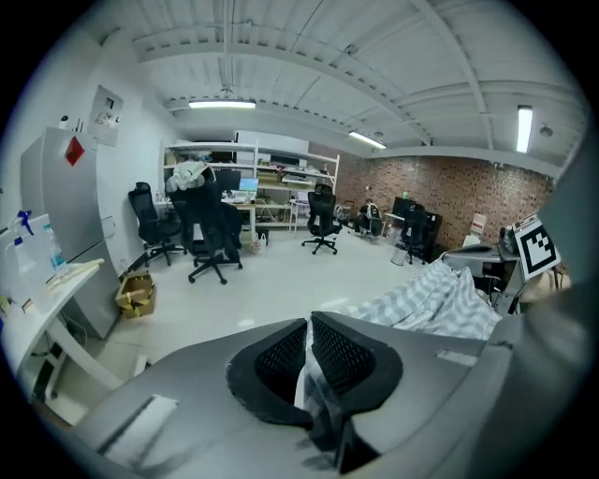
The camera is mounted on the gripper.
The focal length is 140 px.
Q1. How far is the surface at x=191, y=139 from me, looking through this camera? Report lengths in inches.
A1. Somewhere near 117.7 inches.

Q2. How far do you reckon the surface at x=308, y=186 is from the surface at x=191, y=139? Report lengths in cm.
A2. Estimated: 390.8 centimeters.

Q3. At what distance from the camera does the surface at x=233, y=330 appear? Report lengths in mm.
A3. Somewhere near 930 millimeters.

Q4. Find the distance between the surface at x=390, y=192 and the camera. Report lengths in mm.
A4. About 3517 millimeters from the camera.

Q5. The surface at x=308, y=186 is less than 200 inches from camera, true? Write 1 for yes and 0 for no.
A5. 1

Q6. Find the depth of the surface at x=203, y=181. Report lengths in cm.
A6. Looks like 96.3 centimeters.

